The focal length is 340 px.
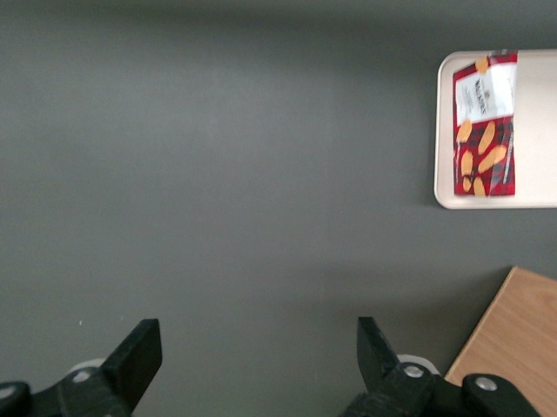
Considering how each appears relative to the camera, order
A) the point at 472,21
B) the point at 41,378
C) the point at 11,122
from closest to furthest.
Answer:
the point at 472,21 < the point at 11,122 < the point at 41,378

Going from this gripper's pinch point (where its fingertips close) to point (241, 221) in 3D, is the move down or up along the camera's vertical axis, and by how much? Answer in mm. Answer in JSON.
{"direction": "up", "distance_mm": 36}

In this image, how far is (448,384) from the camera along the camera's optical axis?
0.103 m

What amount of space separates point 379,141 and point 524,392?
1.448ft

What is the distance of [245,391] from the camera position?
66.4cm

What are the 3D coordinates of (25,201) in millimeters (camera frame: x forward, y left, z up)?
(629, 479, 21)

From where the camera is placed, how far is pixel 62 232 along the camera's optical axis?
0.635 meters

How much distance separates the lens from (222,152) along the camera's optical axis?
609mm

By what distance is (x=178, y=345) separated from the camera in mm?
656

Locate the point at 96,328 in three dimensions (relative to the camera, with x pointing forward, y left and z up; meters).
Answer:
(0.656, 0.362, -0.227)

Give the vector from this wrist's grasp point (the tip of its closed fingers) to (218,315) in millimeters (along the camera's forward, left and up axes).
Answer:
(483, 107, -145)

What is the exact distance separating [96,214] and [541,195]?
0.815 metres

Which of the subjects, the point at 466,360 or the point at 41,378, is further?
the point at 41,378

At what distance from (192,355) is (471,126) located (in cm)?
65.4

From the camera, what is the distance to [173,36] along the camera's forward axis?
58.6 centimetres

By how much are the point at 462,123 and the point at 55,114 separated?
0.720m

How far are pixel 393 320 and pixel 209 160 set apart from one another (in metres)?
0.456

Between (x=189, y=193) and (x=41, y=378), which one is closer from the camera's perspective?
(x=189, y=193)

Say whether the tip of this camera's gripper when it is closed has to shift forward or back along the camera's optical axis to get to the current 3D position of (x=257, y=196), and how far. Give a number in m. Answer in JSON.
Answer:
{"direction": "forward", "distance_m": 0.453}

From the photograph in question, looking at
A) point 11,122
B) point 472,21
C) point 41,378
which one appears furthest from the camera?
point 41,378

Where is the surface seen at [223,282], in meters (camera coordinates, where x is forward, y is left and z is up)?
(0.638, 0.109, -0.132)

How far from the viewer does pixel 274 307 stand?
64.1 centimetres

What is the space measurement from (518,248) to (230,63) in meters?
0.619

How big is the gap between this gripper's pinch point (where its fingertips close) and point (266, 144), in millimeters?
475

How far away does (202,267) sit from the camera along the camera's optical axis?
63.5 cm

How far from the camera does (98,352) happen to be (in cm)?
66.2
